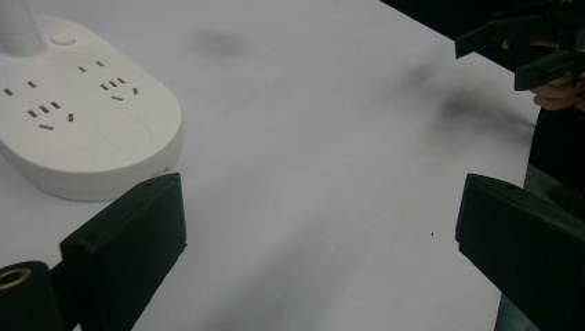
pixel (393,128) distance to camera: 31.7 centimeters
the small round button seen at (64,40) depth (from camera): 21.9 centimeters
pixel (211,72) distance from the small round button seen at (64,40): 11.7 centimeters
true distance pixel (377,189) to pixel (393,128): 9.2 centimeters
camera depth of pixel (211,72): 29.6 centimeters
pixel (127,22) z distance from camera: 31.1 centimeters
